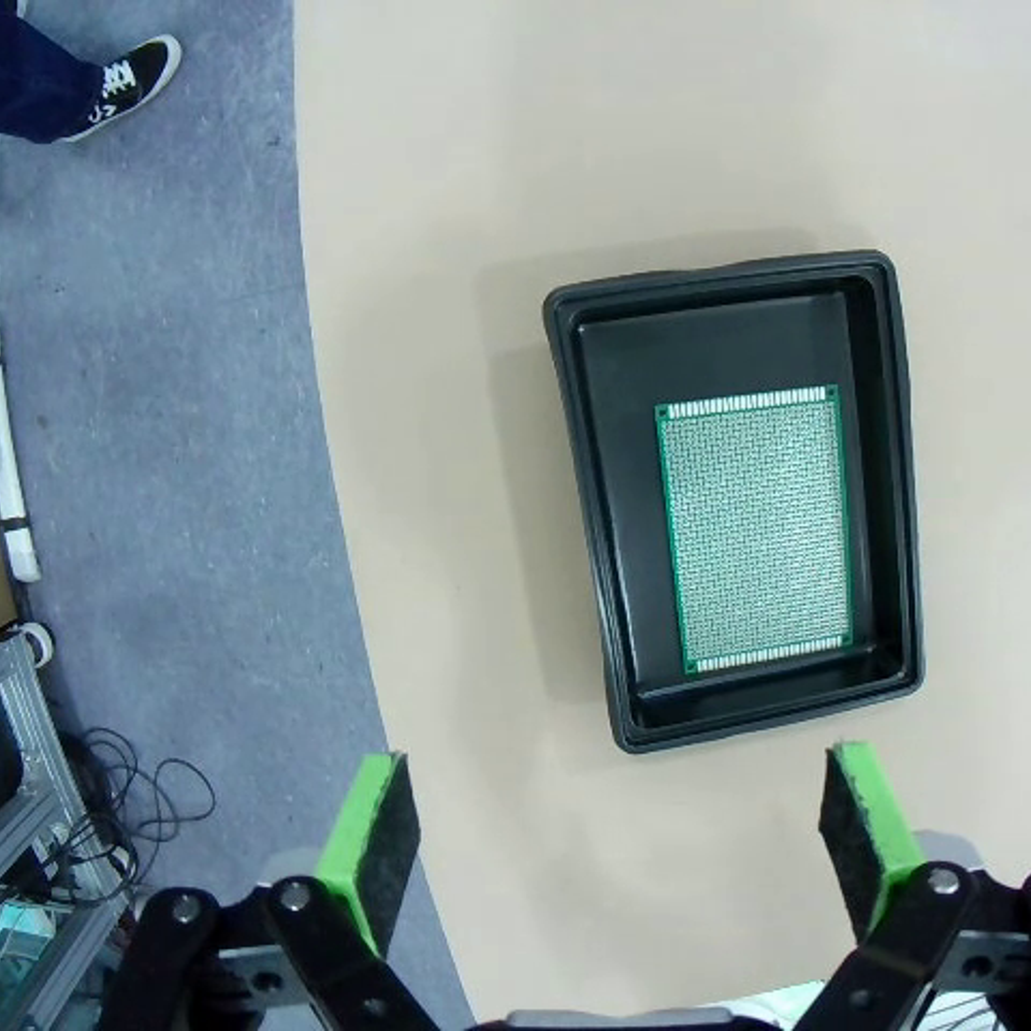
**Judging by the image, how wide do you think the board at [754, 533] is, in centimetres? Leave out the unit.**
7.7

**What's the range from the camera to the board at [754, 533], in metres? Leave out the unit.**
0.327

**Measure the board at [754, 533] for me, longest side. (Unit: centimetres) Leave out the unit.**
11.7

